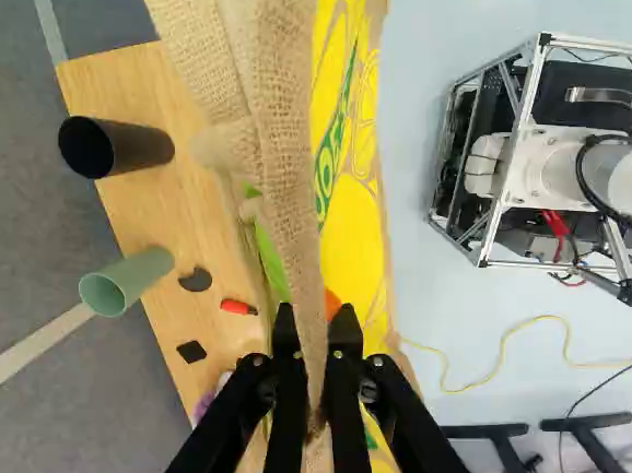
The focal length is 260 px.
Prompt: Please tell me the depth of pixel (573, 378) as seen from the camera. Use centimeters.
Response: Pixel (573, 378) sits about 149.7 centimeters away.

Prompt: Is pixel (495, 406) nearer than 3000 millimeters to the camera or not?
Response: Yep

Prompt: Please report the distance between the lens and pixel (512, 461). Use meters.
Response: Somewhere near 1.456 meters.

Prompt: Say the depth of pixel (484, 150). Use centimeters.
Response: Looks like 75.9 centimeters.

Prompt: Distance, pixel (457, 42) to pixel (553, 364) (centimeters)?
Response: About 179.3 centimeters apart.

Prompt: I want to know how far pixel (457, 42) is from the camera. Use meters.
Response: It's 1.043 meters away.

